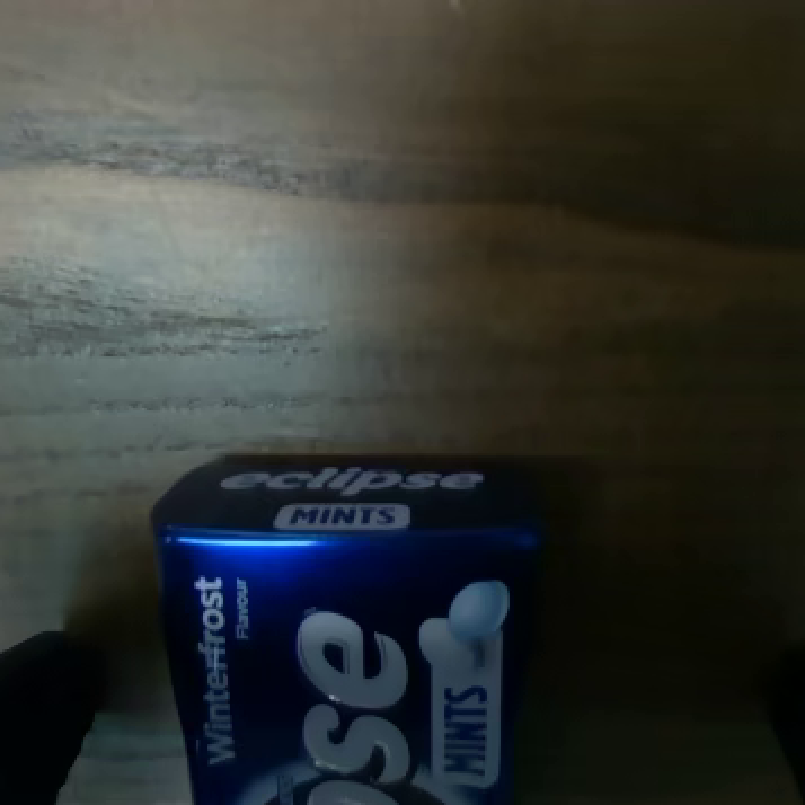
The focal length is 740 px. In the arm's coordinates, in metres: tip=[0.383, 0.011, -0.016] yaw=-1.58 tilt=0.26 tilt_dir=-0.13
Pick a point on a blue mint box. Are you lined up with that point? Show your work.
Blue mint box: pixel (355, 643)
Where the gripper would land: (439, 639)
Offset right in the image ≈ -0.009 m
Offset up in the image ≈ 0.013 m
Image right, in the arm's axes = (cos(yaw), sin(yaw)) = (cos(-1.58), sin(-1.58)) = (-0.009, -1.000)
Image up, in the arm's axes = (-sin(yaw), cos(yaw)) = (1.000, -0.009)
Move = offset right · image right + offset up · image up = -0.009 · (-0.009, -1.000) + 0.013 · (1.000, -0.009) = (0.013, 0.009) m
Target = tip + move = (0.383, 0.011) + (0.013, 0.009) = (0.396, 0.020) m
Distance to move = √(0.013² + 0.009²) = 0.016 m
Lined up (within 0.02 m)? 0.016 < 0.02, so yes
